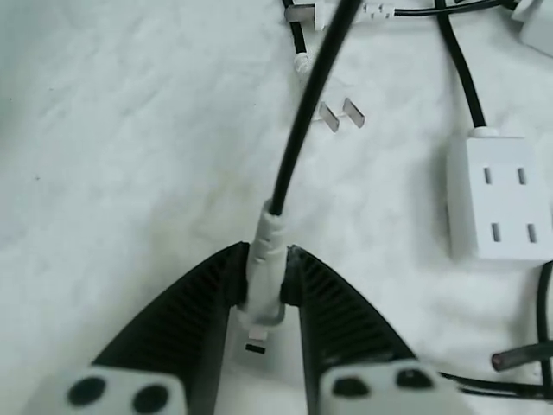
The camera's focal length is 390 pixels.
<question>What depth would a depth sensor at the camera report for the two-prong plug near x=261, y=277 in inches? Use a full sentence.</question>
<answer>The range from the camera to the two-prong plug near x=261, y=277 is 4.9 inches.</answer>
<question>Depth to the loose plug near x=341, y=113, please. Use inches. Use a full sentence.</question>
<answer>From the viewpoint of this photo, the loose plug near x=341, y=113 is 7.2 inches away.</answer>
<question>Estimate, in the real 3D scene, the distance from the white outlet block near x=505, y=199 to the loose plug near x=341, y=113. Use inches. Use a full sentence.</question>
<answer>The Euclidean distance from the white outlet block near x=505, y=199 to the loose plug near x=341, y=113 measures 3.0 inches.</answer>
<question>How far off is the spot at x=414, y=67 from whoever took this picture in inches? Use a full sentence.</question>
<answer>From the lens, the spot at x=414, y=67 is about 7.5 inches away.</answer>
<question>Camera distance of the white outlet block near x=505, y=199 in inches? Use a full sentence.</question>
<answer>The picture puts the white outlet block near x=505, y=199 at a depth of 5.7 inches.</answer>
